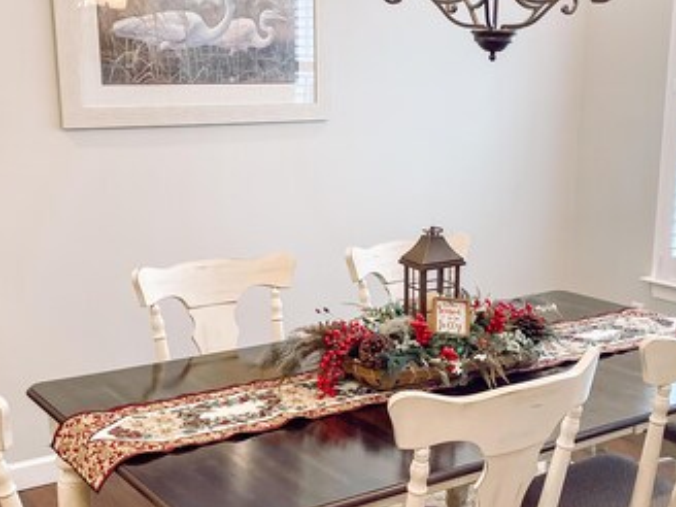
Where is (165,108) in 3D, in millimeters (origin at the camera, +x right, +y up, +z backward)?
(-623, 525, -3538)

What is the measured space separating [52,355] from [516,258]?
226cm

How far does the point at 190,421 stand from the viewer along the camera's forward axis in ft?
7.08

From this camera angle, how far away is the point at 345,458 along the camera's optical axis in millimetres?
1970

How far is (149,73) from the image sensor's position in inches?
137

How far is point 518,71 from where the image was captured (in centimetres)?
451

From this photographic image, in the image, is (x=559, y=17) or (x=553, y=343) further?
(x=559, y=17)

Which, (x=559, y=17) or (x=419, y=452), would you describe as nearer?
(x=419, y=452)

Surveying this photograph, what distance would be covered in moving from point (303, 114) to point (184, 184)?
58 cm

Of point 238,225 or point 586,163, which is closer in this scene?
point 238,225

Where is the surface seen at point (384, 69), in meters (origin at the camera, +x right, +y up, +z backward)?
(0.20, 0.77, -4.10)

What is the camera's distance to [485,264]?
458 cm

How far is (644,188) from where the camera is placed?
14.6 feet

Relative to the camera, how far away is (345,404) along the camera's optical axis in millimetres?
2241

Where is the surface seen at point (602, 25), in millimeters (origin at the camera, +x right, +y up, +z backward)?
(1247, 1070, -4592)

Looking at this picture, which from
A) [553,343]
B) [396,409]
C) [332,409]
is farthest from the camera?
[553,343]

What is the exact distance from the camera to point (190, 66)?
11.7 ft

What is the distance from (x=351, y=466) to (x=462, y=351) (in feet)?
1.60

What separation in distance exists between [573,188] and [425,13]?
4.03 ft

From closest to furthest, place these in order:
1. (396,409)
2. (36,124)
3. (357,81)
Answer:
(396,409) < (36,124) < (357,81)

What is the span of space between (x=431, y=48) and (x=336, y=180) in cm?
74

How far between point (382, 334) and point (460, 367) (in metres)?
0.20

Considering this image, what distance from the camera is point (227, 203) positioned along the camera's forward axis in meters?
3.76
